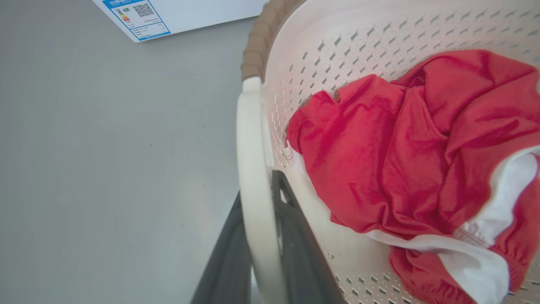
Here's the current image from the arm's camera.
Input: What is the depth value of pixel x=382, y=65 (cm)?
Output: 17.6 centimeters
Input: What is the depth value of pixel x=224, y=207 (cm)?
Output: 21.5 centimeters
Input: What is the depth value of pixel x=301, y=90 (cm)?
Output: 16.8 centimeters
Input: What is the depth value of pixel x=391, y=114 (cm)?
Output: 18.7 centimeters
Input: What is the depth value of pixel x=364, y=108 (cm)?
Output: 19.0 centimeters
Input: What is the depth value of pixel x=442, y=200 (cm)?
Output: 15.6 centimeters
